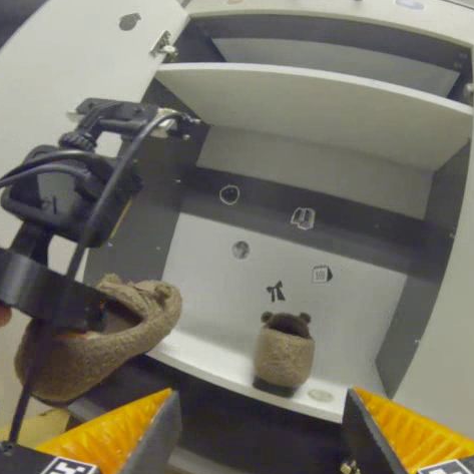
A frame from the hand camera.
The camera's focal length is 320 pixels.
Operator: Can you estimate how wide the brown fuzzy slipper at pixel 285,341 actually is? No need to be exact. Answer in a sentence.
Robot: The width across the brown fuzzy slipper at pixel 285,341 works out to 7 cm.
